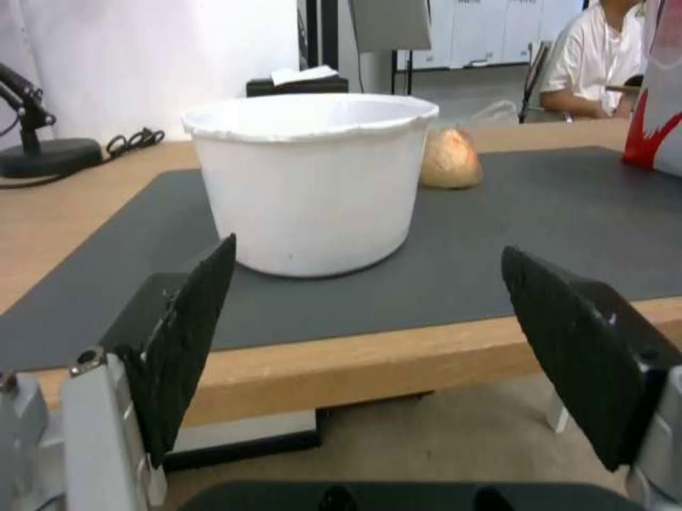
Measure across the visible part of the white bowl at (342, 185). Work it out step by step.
True size: about 18.2 cm
Endpoints: (205, 185), (417, 185)
Apparent size = 417 - 205 = 212 px
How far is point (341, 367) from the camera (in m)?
0.233
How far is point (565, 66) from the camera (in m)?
1.859
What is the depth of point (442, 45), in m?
2.744
